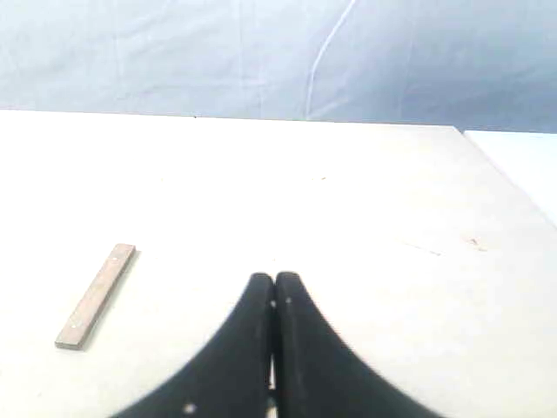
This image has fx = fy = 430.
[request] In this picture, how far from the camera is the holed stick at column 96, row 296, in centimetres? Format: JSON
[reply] {"estimate_cm": 35.3}
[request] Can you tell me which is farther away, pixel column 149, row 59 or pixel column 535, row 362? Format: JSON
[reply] {"estimate": "pixel column 149, row 59"}
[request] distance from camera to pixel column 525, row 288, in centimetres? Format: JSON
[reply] {"estimate_cm": 39.9}
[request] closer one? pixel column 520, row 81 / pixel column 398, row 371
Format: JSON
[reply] {"estimate": "pixel column 398, row 371"}
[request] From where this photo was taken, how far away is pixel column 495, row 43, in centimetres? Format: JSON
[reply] {"estimate_cm": 73.8}
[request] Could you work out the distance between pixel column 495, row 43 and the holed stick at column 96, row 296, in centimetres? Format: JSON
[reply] {"estimate_cm": 73.0}
